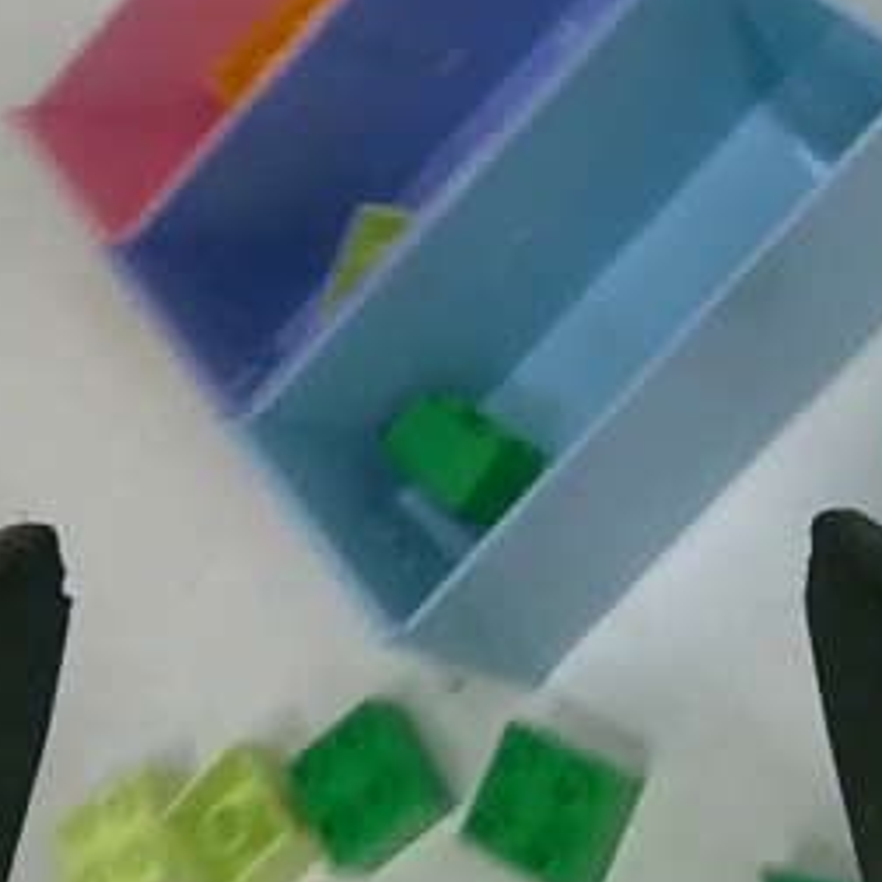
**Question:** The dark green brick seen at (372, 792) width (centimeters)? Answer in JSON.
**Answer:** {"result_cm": 3.5}

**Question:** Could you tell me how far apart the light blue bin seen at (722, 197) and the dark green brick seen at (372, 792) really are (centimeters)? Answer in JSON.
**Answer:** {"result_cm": 18.0}

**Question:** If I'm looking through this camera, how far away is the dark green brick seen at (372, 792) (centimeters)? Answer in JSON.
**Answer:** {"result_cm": 34.4}

